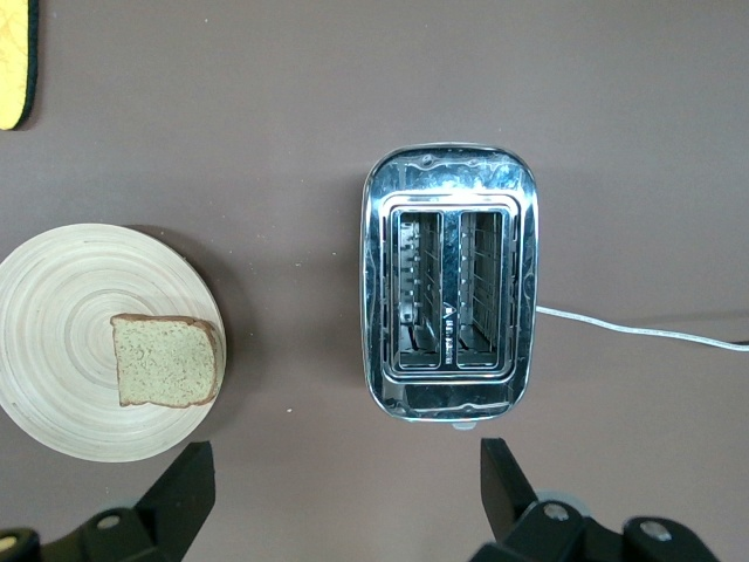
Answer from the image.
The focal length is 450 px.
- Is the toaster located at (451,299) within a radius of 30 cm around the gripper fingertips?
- Yes
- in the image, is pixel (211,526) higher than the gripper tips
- No
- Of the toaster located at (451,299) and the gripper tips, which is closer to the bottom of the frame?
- The gripper tips
